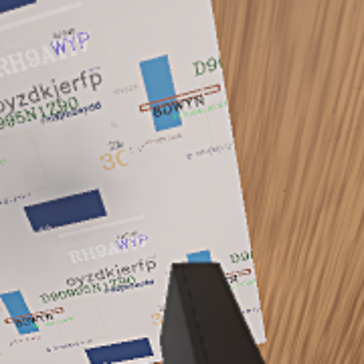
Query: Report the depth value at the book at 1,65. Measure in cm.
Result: 10.8 centimeters
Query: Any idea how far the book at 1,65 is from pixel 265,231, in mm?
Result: 127 millimeters
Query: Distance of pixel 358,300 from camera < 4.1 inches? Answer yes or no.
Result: no
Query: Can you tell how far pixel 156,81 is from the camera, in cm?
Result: 11.8 centimeters
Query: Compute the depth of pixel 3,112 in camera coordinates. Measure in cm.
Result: 11.4 centimeters
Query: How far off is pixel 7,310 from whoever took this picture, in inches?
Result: 5.9 inches
